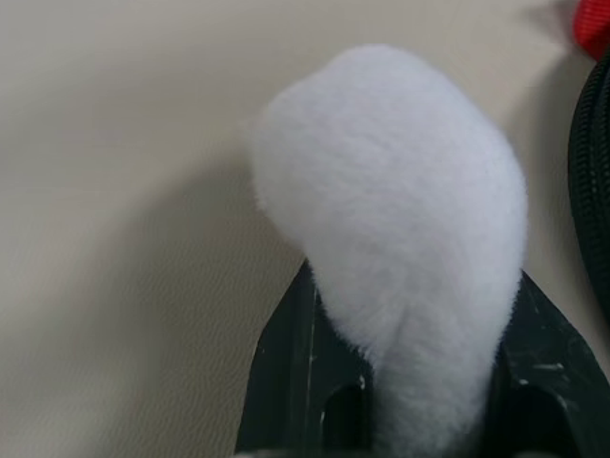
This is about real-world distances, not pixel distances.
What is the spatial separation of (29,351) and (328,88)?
73 millimetres

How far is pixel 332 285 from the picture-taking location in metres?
0.066

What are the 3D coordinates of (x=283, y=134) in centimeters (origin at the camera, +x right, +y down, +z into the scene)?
(-0.3, -1.2, 7.0)

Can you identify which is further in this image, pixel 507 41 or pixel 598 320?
pixel 507 41

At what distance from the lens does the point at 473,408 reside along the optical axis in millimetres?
61

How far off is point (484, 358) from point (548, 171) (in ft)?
0.244

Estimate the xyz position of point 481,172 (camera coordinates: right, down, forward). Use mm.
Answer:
(21, -7, 62)

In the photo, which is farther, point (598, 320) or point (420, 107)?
point (598, 320)

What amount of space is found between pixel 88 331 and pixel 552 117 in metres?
0.113

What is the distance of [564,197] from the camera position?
0.116m

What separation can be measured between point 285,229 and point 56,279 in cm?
5.8

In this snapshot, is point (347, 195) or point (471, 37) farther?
point (471, 37)

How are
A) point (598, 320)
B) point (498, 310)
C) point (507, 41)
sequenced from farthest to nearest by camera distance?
point (507, 41) > point (598, 320) > point (498, 310)

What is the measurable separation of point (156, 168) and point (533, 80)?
3.75 inches

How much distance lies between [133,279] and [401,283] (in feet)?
0.207

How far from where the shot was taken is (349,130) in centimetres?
6.5

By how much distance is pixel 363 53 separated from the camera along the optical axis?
7.4 centimetres

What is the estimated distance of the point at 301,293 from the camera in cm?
7.0

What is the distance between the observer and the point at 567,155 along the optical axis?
12.0 centimetres

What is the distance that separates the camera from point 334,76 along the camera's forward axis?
0.233 ft

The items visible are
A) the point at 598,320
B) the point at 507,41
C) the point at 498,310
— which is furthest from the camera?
the point at 507,41

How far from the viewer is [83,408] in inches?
3.80

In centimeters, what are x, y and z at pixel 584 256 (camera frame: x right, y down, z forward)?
(5.8, 0.6, 10.5)
